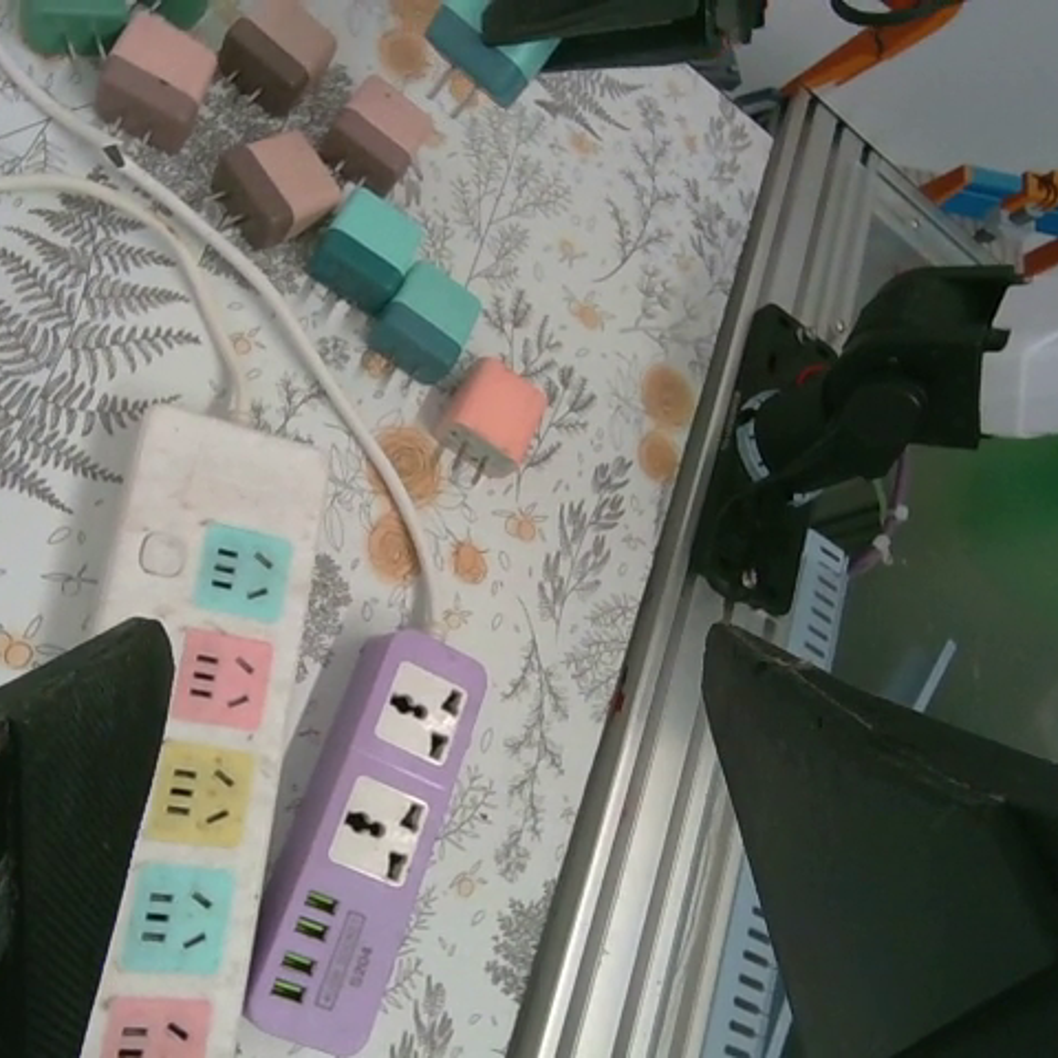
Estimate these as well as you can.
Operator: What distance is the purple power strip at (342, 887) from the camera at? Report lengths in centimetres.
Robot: I'd say 32.5 cm.
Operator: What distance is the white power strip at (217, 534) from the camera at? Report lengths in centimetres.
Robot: I'd say 33.5 cm.
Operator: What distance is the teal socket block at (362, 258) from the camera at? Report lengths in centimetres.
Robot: I'd say 40.5 cm.
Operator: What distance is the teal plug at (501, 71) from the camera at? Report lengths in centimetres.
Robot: I'd say 33.7 cm.
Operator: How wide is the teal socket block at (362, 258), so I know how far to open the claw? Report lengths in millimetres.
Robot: Around 40 mm across.
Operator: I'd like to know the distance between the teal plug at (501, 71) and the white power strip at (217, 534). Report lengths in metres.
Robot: Around 0.213 m, point to point.
